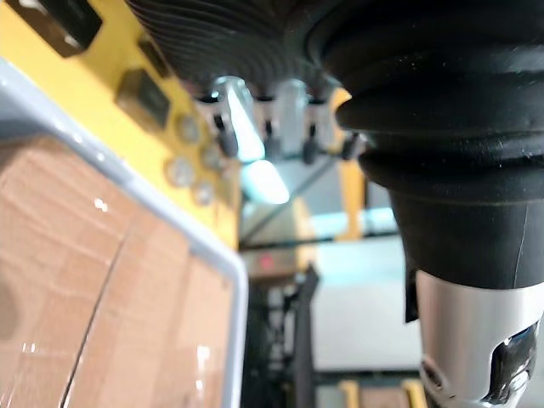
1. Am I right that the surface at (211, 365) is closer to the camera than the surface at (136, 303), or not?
no
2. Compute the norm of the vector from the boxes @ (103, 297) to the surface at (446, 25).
19.5 cm
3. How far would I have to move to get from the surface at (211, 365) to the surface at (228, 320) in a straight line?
5.8 cm
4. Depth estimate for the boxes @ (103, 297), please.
15.6 cm
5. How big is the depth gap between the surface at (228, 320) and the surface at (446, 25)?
30.4 cm
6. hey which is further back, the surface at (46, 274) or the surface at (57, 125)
the surface at (57, 125)
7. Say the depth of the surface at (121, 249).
17.4 cm
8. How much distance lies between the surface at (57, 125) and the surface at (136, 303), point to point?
13.0 cm
